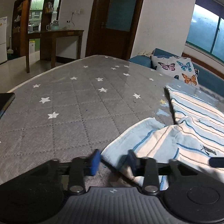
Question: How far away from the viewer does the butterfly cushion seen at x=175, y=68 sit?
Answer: 1.370 m

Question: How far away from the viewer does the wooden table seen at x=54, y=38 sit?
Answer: 1.549 m

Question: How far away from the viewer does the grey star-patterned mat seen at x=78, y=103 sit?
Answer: 0.269 m

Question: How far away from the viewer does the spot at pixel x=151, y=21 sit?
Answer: 1.536 m

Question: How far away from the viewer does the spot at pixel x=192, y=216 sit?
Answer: 0.031 m

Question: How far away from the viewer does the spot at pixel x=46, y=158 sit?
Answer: 0.154 m

